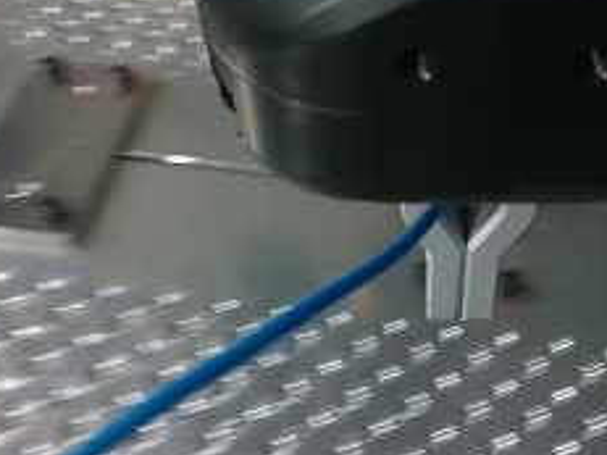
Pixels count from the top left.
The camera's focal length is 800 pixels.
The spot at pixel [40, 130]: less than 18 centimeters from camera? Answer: No
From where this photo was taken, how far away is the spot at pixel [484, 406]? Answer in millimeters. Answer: 255 millimeters
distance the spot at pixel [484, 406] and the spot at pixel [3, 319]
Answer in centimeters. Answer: 16.2 centimeters
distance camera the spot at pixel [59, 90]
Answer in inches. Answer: 14.0 inches
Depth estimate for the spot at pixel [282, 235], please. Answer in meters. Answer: 0.307 meters
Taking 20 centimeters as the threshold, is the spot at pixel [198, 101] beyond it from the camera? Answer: Yes
